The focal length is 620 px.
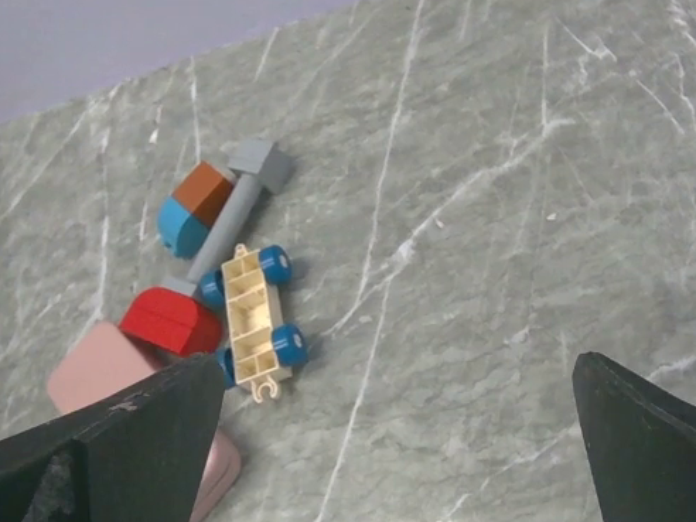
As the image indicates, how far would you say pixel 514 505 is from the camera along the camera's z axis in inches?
12.89

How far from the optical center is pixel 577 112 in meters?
0.42

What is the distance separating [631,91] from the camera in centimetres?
41.6

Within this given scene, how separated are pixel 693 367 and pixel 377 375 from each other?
0.623ft

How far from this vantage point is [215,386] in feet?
0.50

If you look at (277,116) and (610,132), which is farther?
(277,116)

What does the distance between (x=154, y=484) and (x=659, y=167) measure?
0.37 m

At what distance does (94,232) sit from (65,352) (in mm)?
112

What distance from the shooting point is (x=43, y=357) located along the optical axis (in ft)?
1.72

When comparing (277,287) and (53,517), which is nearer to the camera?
(53,517)

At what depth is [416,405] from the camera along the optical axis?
1.237ft

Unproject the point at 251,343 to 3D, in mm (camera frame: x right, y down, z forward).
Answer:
(-65, 57, 429)

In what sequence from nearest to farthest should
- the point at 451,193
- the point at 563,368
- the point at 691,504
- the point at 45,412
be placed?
the point at 691,504 → the point at 563,368 → the point at 451,193 → the point at 45,412

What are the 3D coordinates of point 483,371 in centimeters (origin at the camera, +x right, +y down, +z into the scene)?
(8.3, 6.8, 36.9)

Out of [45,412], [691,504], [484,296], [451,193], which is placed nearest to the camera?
[691,504]

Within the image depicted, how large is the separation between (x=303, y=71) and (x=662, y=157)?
315 millimetres

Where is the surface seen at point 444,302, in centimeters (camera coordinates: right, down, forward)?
(6.5, 2.7, 40.1)

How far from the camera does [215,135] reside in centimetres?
56.5

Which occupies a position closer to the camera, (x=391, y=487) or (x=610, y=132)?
(x=391, y=487)

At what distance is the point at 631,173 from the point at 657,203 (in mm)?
28

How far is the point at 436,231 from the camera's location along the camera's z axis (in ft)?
1.41

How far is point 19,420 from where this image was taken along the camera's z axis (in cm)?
50.3

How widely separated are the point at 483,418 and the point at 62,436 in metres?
0.29
